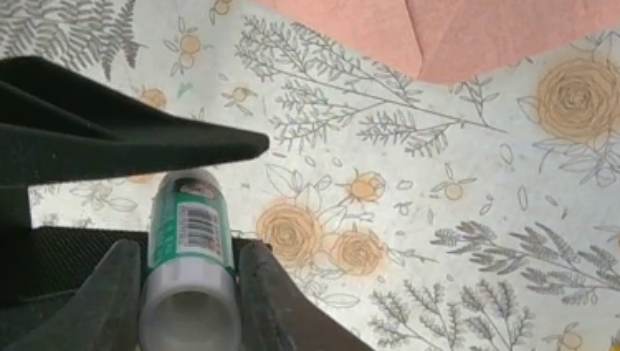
Report the depth value at point (417, 128). In mm, please.
Close to 405 mm.
Which one's nearer, point (341, 73) or point (184, 341)?
The closer one is point (184, 341).
Compute the depth of point (301, 250) in camera coordinates. In mm, please.
432 mm from the camera.
